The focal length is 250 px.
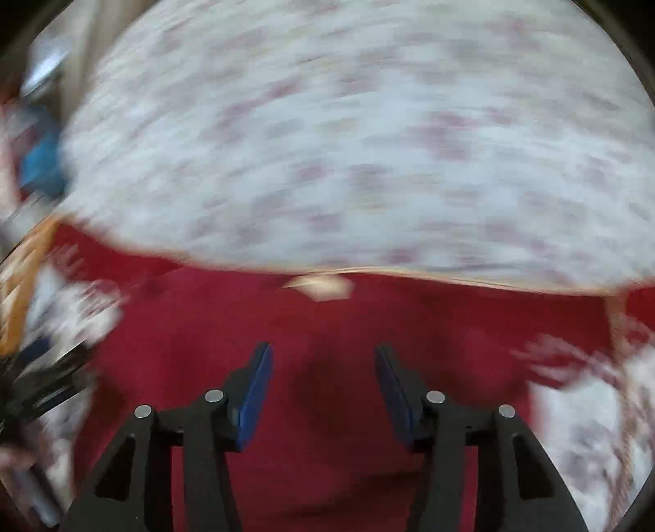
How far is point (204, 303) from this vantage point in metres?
0.250

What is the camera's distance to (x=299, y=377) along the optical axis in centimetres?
19.1

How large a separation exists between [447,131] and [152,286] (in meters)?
0.391

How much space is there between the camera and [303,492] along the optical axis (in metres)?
0.123

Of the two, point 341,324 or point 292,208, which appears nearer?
point 341,324

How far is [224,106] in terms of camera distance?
0.824 ft

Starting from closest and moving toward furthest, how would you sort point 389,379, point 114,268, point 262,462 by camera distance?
point 389,379
point 262,462
point 114,268

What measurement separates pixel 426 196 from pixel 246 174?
8.15 inches

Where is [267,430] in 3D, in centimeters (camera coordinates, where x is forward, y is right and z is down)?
(15.8, -4.1, 10.9)

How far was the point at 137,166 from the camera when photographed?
31.4 cm

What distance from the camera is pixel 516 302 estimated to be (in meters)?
0.232

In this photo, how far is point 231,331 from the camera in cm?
22.6

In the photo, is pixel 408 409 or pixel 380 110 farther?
pixel 380 110

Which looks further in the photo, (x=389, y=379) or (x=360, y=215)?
(x=360, y=215)

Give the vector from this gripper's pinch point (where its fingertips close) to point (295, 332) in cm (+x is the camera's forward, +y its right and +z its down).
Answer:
(9.5, -2.6, 0.9)

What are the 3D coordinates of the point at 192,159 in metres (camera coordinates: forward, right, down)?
(0.286, -0.182, -0.171)

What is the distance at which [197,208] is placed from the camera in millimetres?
305

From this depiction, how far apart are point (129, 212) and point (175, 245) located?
135mm

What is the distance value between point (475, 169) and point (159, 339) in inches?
14.79

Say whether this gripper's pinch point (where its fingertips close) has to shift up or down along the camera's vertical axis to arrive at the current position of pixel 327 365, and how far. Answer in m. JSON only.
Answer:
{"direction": "down", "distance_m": 0.031}

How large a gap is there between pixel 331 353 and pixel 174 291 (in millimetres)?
196

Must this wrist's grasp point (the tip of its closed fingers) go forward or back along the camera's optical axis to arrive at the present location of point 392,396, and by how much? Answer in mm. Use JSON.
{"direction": "back", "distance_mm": 41}

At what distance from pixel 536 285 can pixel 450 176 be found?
18.0 cm

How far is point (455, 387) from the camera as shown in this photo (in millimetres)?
164

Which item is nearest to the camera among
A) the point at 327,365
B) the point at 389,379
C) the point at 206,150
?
the point at 389,379

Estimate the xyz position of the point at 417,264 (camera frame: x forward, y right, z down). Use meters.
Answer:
(0.268, 0.106, -0.019)

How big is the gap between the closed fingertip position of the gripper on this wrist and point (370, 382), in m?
0.076
